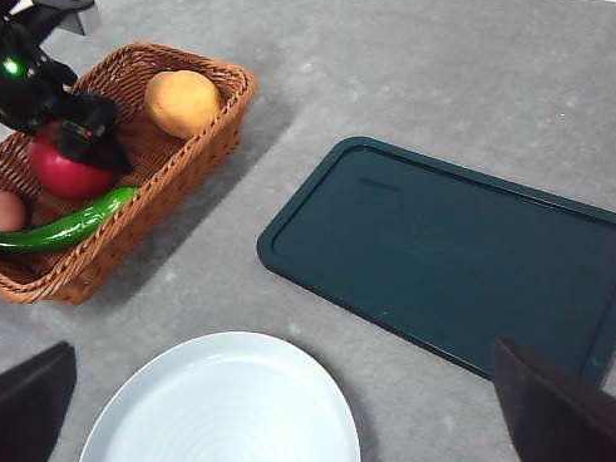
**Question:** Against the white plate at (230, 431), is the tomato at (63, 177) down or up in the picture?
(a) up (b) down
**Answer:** (a)

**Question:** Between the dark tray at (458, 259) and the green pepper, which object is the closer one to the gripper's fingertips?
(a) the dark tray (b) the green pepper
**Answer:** (a)

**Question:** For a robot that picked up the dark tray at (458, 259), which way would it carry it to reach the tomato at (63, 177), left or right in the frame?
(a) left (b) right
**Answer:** (a)

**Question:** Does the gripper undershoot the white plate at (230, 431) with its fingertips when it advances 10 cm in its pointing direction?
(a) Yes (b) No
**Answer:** (a)

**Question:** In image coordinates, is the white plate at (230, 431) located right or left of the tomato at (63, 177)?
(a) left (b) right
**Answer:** (b)

